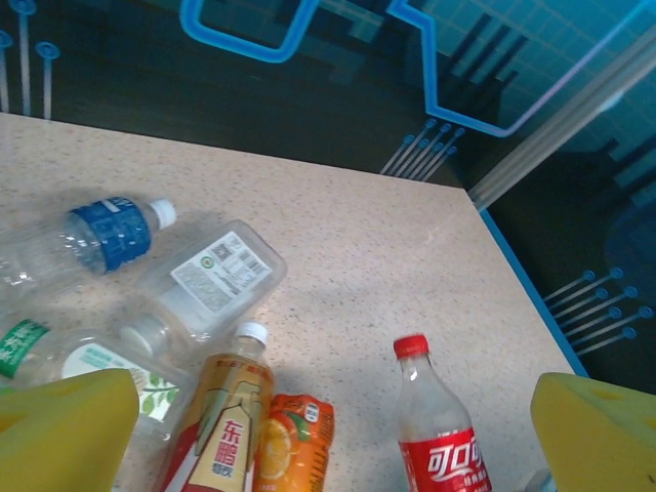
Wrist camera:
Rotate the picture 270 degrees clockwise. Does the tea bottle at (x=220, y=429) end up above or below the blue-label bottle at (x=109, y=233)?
above
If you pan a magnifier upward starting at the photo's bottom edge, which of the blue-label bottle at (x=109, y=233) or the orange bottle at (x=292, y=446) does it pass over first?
the orange bottle
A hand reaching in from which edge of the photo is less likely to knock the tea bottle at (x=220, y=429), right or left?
right
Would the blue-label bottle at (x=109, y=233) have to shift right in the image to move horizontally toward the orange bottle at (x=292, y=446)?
yes
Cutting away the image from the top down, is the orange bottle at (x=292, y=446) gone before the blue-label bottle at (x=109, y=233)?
no
